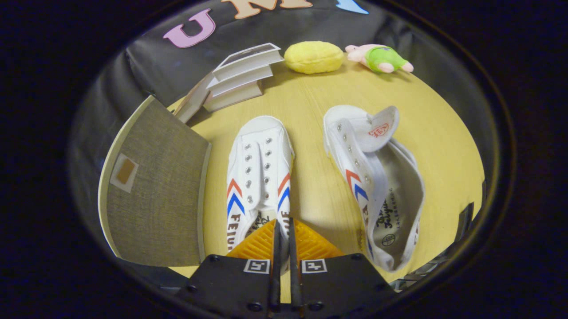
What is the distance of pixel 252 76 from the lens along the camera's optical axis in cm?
28.1

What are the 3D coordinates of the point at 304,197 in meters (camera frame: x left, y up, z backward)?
(-0.021, -0.047, -0.179)

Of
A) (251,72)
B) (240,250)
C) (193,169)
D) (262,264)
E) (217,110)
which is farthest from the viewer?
(217,110)

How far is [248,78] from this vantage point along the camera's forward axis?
28.5 centimetres

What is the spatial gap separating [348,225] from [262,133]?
17.3cm

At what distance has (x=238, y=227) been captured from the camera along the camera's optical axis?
136mm

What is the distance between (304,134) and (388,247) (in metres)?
0.222

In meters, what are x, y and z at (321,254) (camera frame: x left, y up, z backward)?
(-0.024, -0.070, -0.080)

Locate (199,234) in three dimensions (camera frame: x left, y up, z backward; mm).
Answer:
(145, -131, -182)

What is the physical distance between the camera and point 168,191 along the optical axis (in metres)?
0.151

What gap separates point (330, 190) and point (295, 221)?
0.068 m

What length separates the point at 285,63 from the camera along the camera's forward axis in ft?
1.009

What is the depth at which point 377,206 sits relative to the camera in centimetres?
9.9

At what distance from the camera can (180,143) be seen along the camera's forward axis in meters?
0.192

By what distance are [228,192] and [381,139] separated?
172mm

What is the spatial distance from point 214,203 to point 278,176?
137mm

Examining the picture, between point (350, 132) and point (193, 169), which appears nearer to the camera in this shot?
point (350, 132)

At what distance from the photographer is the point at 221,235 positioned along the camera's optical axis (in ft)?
0.590

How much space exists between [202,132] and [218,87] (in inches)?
5.41

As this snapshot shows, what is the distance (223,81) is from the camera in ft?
0.893

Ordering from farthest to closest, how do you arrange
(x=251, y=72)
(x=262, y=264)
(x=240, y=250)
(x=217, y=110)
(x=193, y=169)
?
(x=217, y=110), (x=251, y=72), (x=193, y=169), (x=240, y=250), (x=262, y=264)

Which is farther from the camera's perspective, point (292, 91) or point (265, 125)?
point (292, 91)

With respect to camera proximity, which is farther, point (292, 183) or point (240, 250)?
point (292, 183)
